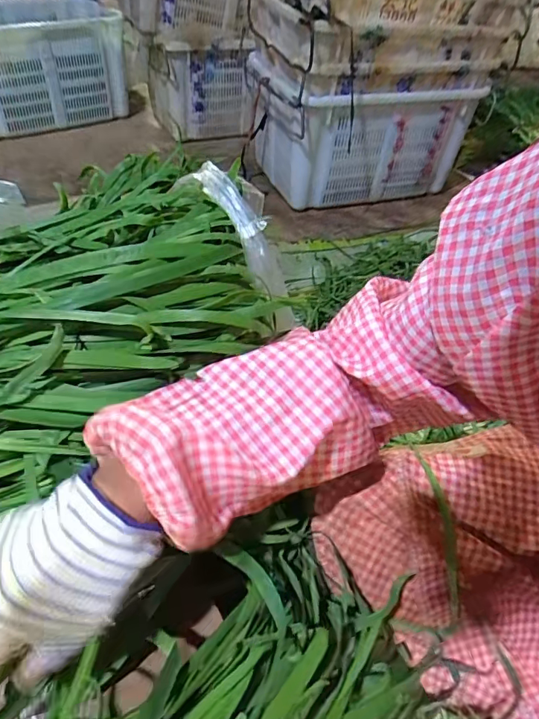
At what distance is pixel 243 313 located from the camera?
0.360 meters

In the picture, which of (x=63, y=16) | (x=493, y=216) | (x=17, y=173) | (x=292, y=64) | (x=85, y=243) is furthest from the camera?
(x=63, y=16)

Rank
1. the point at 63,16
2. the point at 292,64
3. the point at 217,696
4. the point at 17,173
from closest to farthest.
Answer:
the point at 217,696
the point at 292,64
the point at 17,173
the point at 63,16

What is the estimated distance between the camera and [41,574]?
9.59 inches

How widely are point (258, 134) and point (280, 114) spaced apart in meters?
0.156

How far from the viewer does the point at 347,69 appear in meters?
1.398

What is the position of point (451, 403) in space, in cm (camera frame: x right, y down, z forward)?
(12.5, 3.0, 32.9)

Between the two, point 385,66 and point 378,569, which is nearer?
point 378,569

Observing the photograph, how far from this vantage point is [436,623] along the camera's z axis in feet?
1.481

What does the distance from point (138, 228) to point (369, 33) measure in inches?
52.37

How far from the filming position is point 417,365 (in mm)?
318

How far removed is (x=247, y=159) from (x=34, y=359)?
67.79 inches

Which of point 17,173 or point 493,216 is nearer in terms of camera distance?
point 493,216

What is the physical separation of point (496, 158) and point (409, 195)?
0.708 metres

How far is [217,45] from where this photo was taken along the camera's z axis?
6.834 ft

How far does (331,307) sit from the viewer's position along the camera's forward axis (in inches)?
46.53

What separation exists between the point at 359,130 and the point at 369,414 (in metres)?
1.406

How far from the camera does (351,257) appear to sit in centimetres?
144.1

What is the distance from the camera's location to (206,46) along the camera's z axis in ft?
6.640

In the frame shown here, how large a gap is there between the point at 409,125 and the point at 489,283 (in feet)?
5.235

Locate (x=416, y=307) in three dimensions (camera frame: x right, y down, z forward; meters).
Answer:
(0.092, -0.032, 0.299)

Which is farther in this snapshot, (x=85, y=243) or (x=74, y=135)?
(x=74, y=135)

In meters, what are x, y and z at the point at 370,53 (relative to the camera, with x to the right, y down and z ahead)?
(0.296, -0.896, 1.400)
